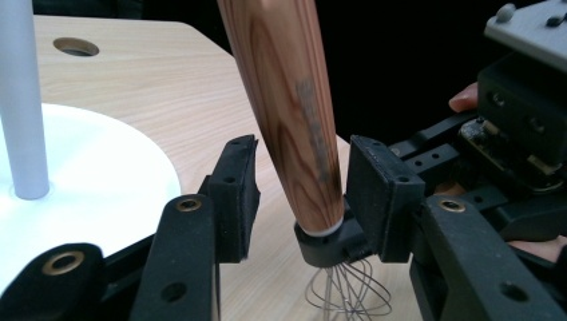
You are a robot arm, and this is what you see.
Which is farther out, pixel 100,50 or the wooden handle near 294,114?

pixel 100,50

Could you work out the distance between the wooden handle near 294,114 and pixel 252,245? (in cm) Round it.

20

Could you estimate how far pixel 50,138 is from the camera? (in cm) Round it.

25

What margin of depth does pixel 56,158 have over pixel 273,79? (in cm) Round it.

15

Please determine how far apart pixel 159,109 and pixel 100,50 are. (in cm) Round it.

14

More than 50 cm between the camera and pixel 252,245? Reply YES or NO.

NO

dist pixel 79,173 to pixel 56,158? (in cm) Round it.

2

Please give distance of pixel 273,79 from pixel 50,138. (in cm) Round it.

26

